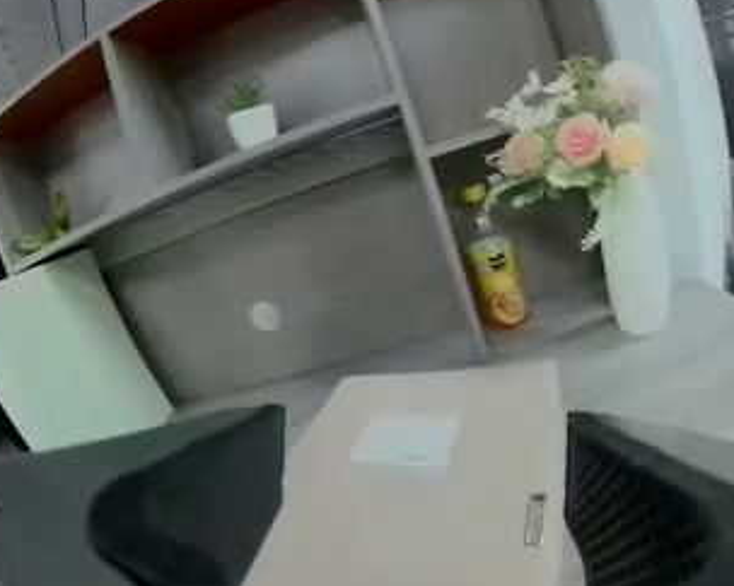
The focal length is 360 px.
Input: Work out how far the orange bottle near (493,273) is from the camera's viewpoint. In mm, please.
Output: 455 millimeters
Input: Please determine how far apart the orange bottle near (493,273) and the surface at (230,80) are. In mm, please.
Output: 460 millimeters
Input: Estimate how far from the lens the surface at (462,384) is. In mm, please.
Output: 341 millimeters
